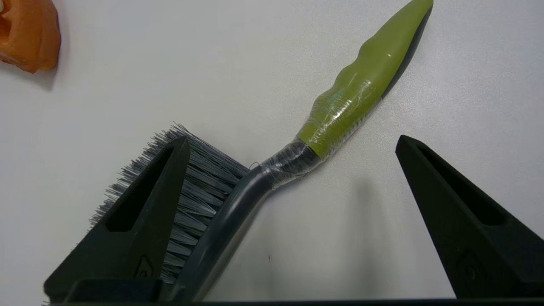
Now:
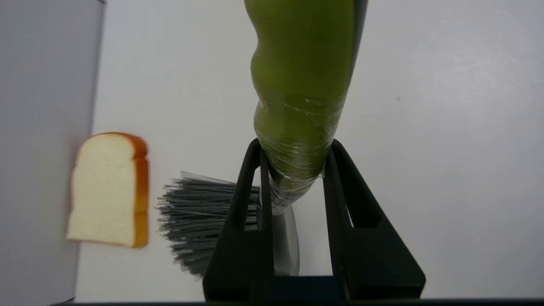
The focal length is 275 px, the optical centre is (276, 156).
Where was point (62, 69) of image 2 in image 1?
out of view
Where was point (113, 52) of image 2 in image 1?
out of view
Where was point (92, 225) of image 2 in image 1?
out of view
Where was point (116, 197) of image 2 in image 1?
out of view
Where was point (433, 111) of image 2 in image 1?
[313, 272]
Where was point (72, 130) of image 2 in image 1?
out of view
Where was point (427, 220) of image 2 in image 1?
out of view
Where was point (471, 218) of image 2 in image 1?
out of view
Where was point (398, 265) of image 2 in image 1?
on the gripper
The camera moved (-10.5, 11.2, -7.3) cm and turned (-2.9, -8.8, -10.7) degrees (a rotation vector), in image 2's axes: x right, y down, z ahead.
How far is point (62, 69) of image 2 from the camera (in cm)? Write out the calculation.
In image 1: out of view, so can't triangulate
Estimated depth ~ 36.5 cm
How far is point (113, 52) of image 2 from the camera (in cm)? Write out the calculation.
In image 1: out of view, so can't triangulate
Estimated depth ~ 39.9 cm
